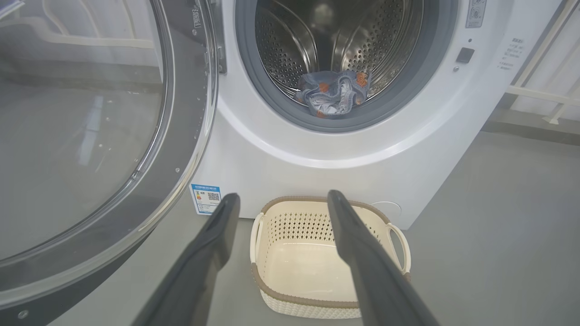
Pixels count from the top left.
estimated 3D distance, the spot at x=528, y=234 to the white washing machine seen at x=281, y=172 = 30 inches.
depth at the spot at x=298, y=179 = 19 inches.
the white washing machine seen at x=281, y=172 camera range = 18 inches.
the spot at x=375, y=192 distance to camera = 19 inches.
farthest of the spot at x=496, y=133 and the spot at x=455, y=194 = The spot at x=496, y=133.
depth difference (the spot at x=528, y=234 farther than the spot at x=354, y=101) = 8 inches.
